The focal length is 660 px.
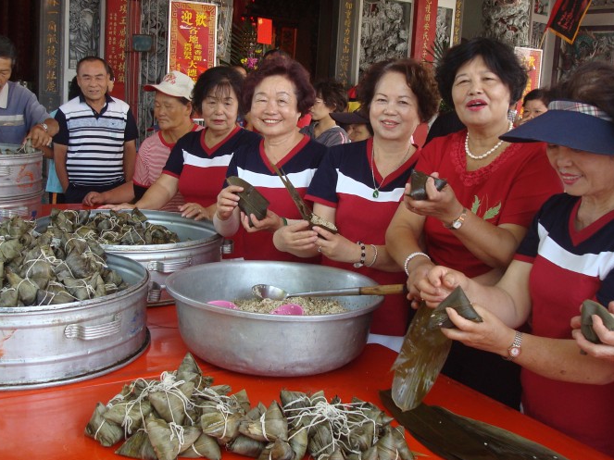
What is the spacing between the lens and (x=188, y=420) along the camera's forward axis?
1.21m

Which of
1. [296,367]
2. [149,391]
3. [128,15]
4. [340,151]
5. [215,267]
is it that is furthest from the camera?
[128,15]

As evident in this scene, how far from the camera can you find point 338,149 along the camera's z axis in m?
2.24

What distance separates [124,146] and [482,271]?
2780 mm

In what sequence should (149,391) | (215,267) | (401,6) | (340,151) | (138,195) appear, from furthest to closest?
(401,6) > (138,195) > (340,151) > (215,267) > (149,391)

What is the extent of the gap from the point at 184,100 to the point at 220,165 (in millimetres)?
718

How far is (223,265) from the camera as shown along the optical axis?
1.87 m

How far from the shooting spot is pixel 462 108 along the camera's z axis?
6.15 ft

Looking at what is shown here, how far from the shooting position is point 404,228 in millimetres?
1951

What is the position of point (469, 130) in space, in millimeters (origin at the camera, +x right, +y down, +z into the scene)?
(476, -294, 1950)

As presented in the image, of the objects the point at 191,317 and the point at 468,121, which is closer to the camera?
the point at 191,317

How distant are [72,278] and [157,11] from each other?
4163 millimetres

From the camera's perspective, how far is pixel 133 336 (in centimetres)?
160

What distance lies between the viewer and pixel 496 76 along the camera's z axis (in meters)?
1.84

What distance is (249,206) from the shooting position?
2050mm

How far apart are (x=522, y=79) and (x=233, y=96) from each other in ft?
4.32

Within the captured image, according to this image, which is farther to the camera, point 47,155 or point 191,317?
point 47,155

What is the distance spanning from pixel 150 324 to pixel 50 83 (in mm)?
4177

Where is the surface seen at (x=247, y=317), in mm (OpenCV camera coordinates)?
(-126, 185, 1409)

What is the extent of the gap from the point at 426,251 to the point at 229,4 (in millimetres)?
4358

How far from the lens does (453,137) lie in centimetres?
199

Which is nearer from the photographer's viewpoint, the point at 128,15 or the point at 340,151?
the point at 340,151

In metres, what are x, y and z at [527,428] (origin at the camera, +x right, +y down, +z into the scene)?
(0.47, 0.42, 1.42)
